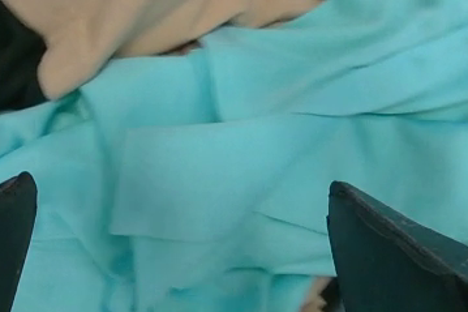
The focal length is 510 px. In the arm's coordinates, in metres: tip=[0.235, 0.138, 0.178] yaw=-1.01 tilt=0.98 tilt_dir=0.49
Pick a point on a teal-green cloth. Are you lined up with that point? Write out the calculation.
Teal-green cloth: pixel (443, 88)
Where the gripper would land if lowered straight down: (170, 188)
Error right in the picture: about 0.131 m
Error up in the picture: about 0.049 m
Picture right, in the arm's axes = (cos(yaw), sin(yaw)) = (cos(-1.01), sin(-1.01)) = (0.532, -0.847)
Picture up, in the arm's axes = (-sin(yaw), cos(yaw)) = (0.847, 0.532)
Move = error right * picture right + error up * picture up = 0.131 * (0.532, -0.847) + 0.049 * (0.847, 0.532) = (0.111, -0.085) m
New position = tip + move = (0.235, 0.138) + (0.111, -0.085) = (0.346, 0.053) m
Length of the move = sqrt(0.111^2 + (-0.085)^2) = 0.140 m
Lined up (within 0.02 m)? 0.140 >= 0.02, so no
